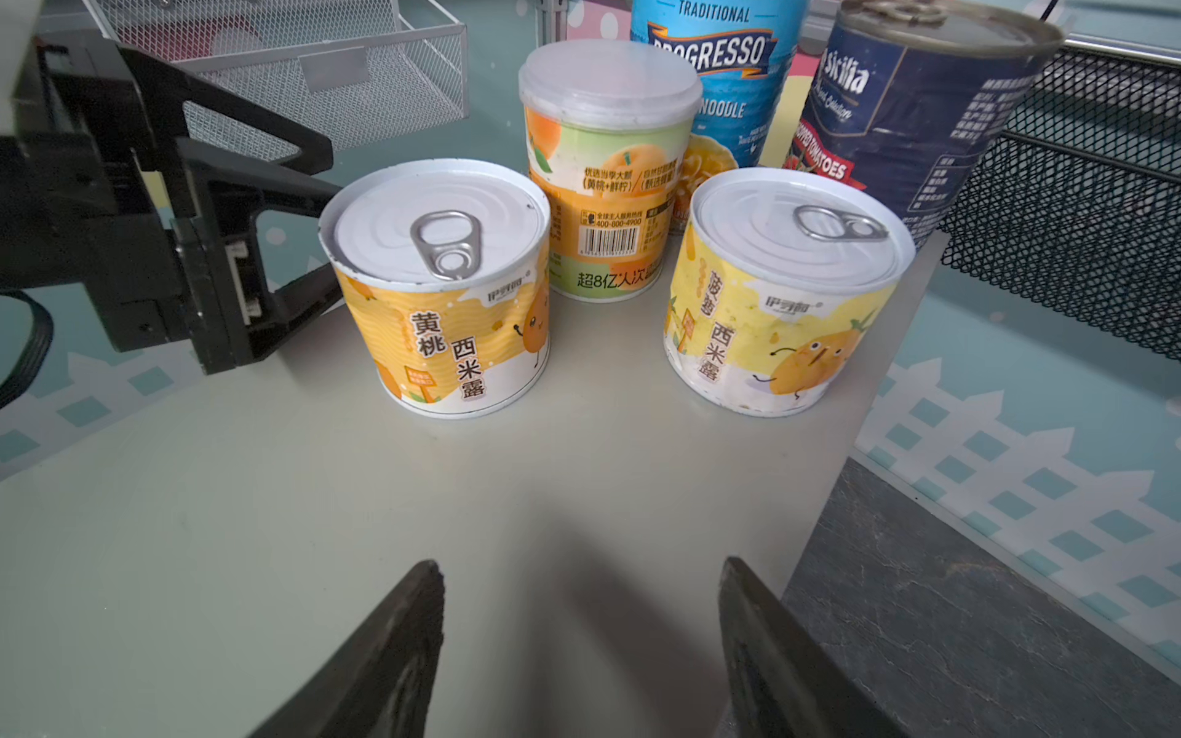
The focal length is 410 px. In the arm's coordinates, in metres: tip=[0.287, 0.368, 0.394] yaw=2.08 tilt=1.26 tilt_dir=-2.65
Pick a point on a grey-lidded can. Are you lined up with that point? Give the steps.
Grey-lidded can: pixel (929, 70)
Going straight down, the gripper lands at: (570, 630)
Gap right in the picture ≈ 0.119 m
Gap up in the picture ≈ 0.132 m
Picture right, in the arm's axes = (cos(yaw), sin(yaw)) = (cos(2.08), sin(2.08)) = (-0.487, 0.873)
Picture up, in the arm's axes = (-sin(yaw), cos(yaw)) = (-0.873, -0.487)
Move = gap right × picture right + gap up × picture up = 0.119 × (-0.487, 0.873) + 0.132 × (-0.873, -0.487) = (-0.173, 0.040) m
Target = tip + move = (0.287, 0.368) + (-0.173, 0.040) = (0.114, 0.408) m
Length of the move = √((-0.173)² + 0.040²) = 0.178 m
Lined up (within 0.02 m)? 0.178 ≥ 0.02, so no
